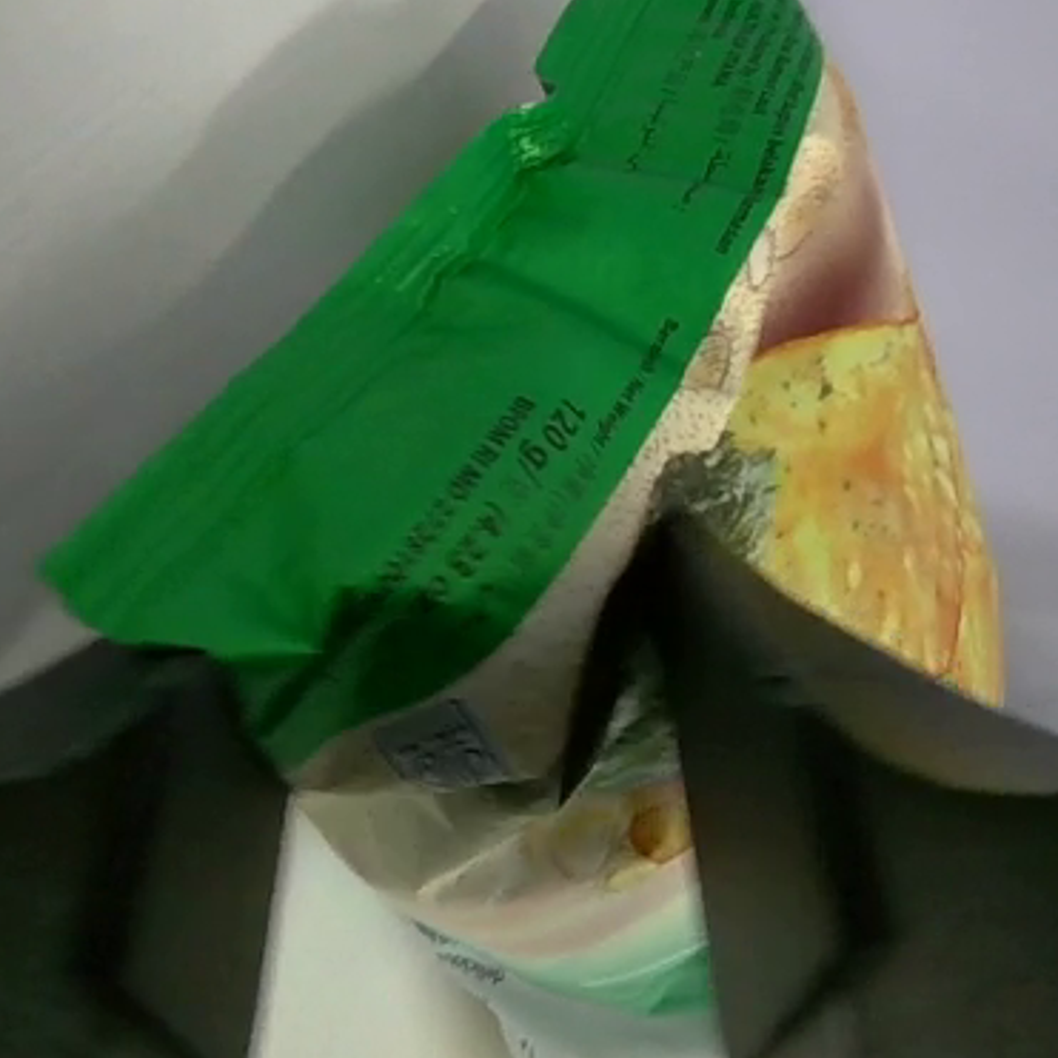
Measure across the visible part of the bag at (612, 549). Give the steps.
Real span: about 11.4 cm
Edges: (343, 857), (890, 234)
Span in the image = sqrt((890 - 343)^2 + (857 - 234)^2) = 829 px
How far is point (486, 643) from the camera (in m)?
0.11
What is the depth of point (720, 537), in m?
0.13
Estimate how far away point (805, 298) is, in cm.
15.1
